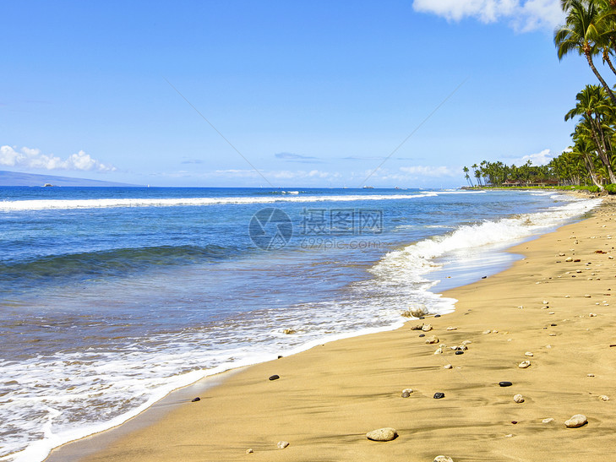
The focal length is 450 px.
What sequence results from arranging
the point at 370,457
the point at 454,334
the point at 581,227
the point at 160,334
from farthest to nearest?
1. the point at 581,227
2. the point at 160,334
3. the point at 454,334
4. the point at 370,457

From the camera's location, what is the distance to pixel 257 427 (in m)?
3.47

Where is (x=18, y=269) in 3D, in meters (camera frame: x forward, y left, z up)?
(12.83, 8.20, -1.10)

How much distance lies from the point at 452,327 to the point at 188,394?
346 cm

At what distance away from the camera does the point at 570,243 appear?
14.0 metres

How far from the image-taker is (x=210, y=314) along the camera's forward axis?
26.0 ft

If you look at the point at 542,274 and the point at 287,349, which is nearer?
the point at 287,349

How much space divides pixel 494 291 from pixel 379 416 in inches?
225

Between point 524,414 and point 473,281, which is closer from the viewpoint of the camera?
point 524,414

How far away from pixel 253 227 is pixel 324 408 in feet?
79.6

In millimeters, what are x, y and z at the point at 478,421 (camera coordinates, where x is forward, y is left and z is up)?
(3084, -1184, -1324)

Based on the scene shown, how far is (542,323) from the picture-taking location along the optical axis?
5.47 metres

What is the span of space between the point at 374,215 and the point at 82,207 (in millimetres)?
32192

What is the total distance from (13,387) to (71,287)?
6712 millimetres

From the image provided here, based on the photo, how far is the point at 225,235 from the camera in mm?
22674

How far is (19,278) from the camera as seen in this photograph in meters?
11.9

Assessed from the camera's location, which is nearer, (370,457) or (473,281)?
(370,457)

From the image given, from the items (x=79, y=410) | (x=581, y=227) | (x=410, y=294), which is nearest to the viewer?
(x=79, y=410)

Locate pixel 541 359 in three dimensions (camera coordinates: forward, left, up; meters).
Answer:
(4.20, -2.21, -1.22)

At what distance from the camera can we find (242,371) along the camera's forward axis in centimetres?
502

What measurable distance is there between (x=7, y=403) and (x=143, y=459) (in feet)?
6.71

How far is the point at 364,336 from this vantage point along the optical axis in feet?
19.7

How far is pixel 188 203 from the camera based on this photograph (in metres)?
64.2
